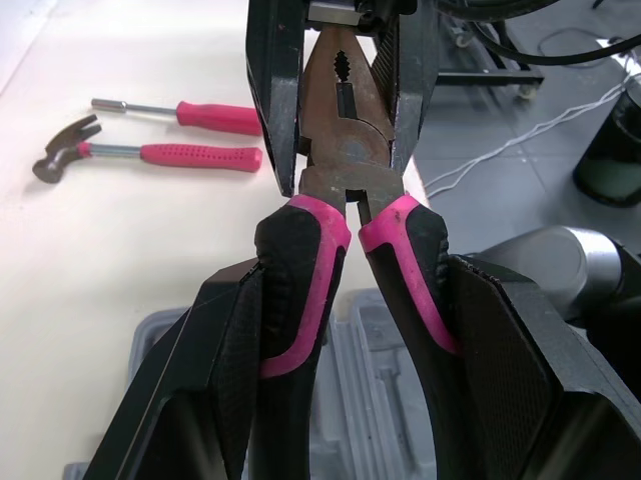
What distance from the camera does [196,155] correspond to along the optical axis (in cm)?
32.9

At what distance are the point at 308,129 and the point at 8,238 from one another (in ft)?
0.99

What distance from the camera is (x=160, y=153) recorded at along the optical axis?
32.8 cm

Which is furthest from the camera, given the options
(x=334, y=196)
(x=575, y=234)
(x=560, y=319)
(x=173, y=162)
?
(x=173, y=162)

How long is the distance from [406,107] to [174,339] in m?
0.09

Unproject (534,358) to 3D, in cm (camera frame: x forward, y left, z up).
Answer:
(5.9, -3.2, -1.8)

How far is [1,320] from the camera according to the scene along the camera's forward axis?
26.0cm

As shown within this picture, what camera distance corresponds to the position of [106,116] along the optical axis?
1.248ft

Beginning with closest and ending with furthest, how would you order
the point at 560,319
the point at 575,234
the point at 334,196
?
the point at 560,319
the point at 334,196
the point at 575,234

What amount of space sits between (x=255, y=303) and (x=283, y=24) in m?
0.09

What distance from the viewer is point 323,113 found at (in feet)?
0.37

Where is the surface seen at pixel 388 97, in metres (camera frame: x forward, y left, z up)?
(0.120, -0.021, 0.044)

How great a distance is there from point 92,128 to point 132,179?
7.2cm

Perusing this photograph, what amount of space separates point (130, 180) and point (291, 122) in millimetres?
268

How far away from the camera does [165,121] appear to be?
1.230 feet

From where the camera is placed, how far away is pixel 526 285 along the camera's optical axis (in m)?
0.07

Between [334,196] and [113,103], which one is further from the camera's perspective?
[113,103]

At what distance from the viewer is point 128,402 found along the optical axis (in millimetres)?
58

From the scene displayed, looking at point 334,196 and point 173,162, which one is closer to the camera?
point 334,196

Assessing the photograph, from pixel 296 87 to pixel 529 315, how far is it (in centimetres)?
8.5

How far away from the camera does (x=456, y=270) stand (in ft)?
0.27

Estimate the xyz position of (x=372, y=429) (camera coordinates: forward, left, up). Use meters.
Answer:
(0.205, -0.027, -0.100)

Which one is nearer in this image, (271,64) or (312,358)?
(312,358)
